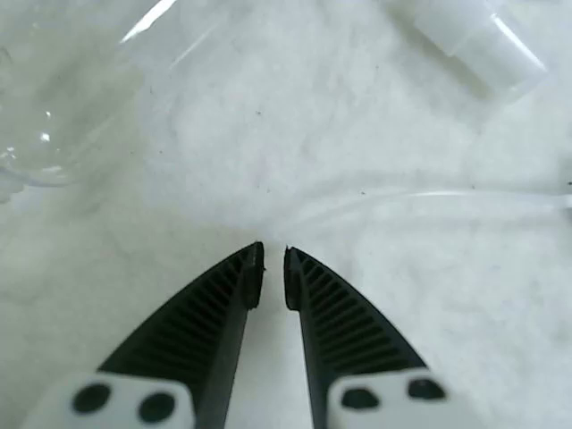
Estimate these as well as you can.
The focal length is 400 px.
### Let me know how far beyond the spot at 216,292 the spot at 269,91 sits along the viewing direction.
The spot at 269,91 sits 4.1 cm further back.

### Work out how far the spot at 340,58 is from the camera's viewpoint.
I'd say 15.2 cm.

### Would the spot at 95,363 be more than 10 cm from the camera in this shot?
yes

### how far away is the spot at 556,258 from the camera in this shot
That's 14.3 cm.

### which is deeper the spot at 302,323 or the spot at 314,17
The spot at 314,17 sits farther back.

### How far apart are the spot at 314,17 and the spot at 340,58 in real space, point to point?
Looks like 1.9 cm.

### If you measured straight from the spot at 556,258 to the spot at 302,323 with a ruler, what would you get?
Best guess: 9.7 cm.

